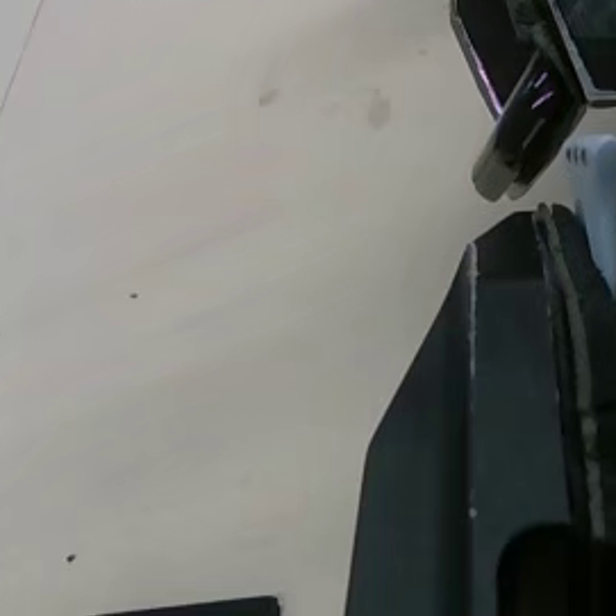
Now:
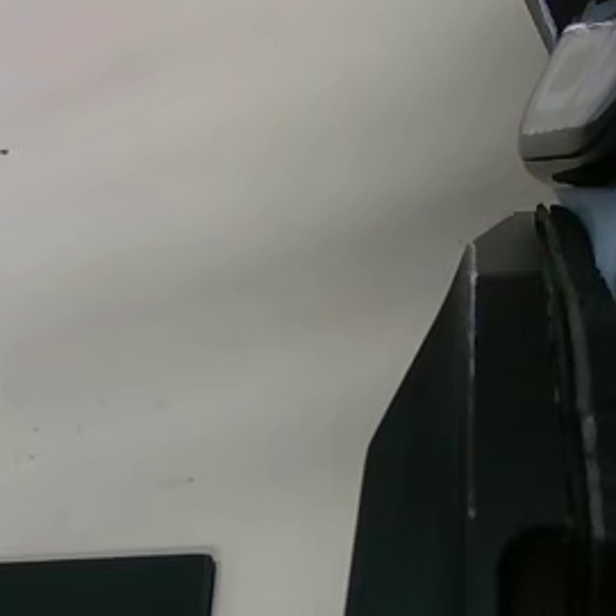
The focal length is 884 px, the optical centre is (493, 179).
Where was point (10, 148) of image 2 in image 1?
[137, 292]
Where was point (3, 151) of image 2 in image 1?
[132, 295]
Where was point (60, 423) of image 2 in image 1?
[163, 502]
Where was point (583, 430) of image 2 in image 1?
on the gripper
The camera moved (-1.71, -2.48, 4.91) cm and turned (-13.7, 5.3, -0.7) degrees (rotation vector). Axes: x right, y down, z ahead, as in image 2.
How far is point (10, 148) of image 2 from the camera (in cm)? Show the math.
Same point in image 1: (137, 292)
Lens distortion: small
Corrected for the turn = (137, 292) rotated by (13.7, -5.3, 0.7) degrees = (38, 75)
Disparity in y = 75 - 148 = -73 px
Pixels from centre = 75 - 179 = -104 px
Depth = (focal length * move down - pixels from centre * move ahead) / disparity = (884 * (-2.48) - (-104) * 4.91) / (-73) = (-2192.32 - (-510.64)) / (-73) = -1681.68 / (-73) = 23.0 cm
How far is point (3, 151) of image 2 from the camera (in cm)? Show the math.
Same point in image 1: (132, 295)
Lens distortion: small
Corrected for the turn = (132, 295) rotated by (13.7, -5.3, 0.7) degrees = (33, 78)
Disparity in y = 78 - 151 = -73 px
Pixels from centre = 78 - 179 = -101 px
Depth = (focal length * move down - pixels from centre * move ahead) / disparity = (884 * (-2.48) - (-101) * 4.91) / (-73) = (-2192.32 - (-495.91)) / (-73) = -1696.41 / (-73) = 23.2 cm
